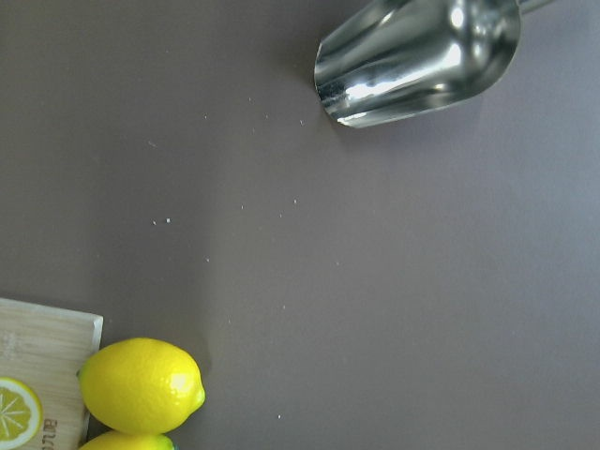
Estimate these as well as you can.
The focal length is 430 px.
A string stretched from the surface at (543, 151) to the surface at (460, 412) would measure 23.0 centimeters.
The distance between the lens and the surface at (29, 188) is 34.0 centimeters.
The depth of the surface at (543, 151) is 36.2 centimeters.
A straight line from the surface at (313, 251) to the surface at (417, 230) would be 8.7 centimeters long.
